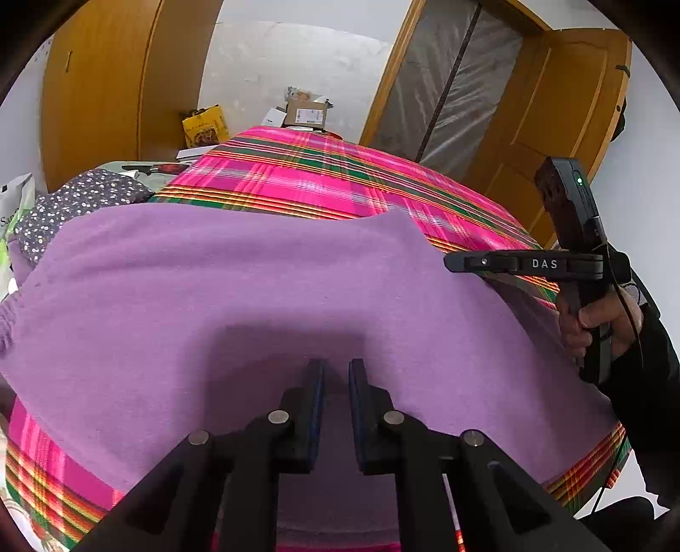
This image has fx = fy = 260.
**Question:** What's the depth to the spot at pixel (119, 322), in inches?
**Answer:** Maybe 4.2 in.

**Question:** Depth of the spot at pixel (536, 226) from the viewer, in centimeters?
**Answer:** The depth is 86.5 cm.

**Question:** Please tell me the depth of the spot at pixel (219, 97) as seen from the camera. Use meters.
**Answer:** Its depth is about 1.001 m.

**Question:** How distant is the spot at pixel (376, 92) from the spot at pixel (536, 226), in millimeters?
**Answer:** 1029 mm or so.

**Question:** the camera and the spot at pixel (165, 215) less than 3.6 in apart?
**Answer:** no

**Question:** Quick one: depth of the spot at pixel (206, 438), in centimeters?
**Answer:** The camera is 6.3 cm from the spot at pixel (206, 438).

